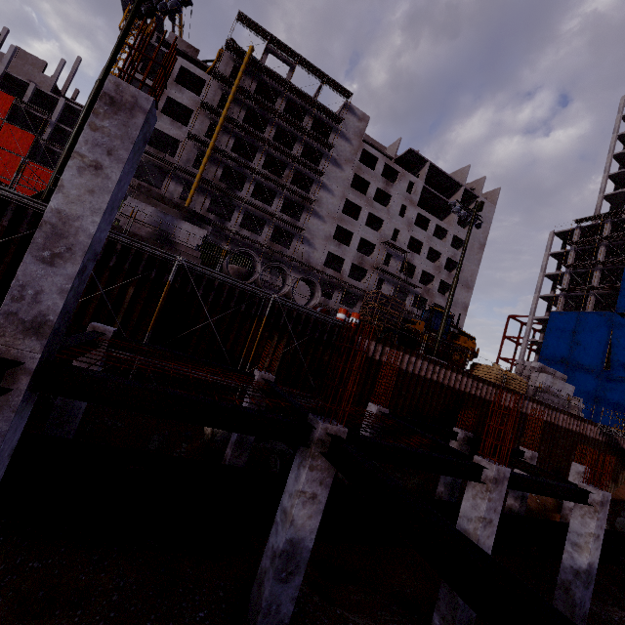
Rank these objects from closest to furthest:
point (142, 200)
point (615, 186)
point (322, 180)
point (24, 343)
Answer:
point (24, 343) → point (142, 200) → point (322, 180) → point (615, 186)

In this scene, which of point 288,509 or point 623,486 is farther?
point 623,486

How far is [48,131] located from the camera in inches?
1957

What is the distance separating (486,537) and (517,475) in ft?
5.84

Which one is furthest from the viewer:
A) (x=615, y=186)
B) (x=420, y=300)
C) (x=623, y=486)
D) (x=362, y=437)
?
(x=615, y=186)

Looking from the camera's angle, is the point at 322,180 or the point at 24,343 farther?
the point at 322,180

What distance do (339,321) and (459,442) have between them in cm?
775

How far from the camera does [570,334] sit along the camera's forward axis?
4578 centimetres

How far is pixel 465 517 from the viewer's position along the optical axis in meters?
7.89

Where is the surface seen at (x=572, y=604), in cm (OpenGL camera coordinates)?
(770, -865, -924)

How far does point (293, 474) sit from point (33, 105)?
6845 centimetres

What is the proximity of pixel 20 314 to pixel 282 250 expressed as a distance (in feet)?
121

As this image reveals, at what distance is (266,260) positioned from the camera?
44312 mm

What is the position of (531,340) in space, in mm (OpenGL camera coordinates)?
(36788, -4670, -52438)

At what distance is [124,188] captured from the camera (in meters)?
4.93

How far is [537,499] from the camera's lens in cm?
1939

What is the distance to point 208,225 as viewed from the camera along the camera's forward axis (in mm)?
18062

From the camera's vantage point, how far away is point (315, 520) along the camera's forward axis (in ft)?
19.0

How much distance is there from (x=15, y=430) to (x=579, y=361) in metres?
57.4

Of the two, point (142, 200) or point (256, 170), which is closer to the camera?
point (142, 200)

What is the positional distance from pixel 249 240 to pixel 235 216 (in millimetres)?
3345

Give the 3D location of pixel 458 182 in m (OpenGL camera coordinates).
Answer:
(24.28, 21.68, -51.97)

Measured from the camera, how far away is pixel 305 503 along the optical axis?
5.71 m
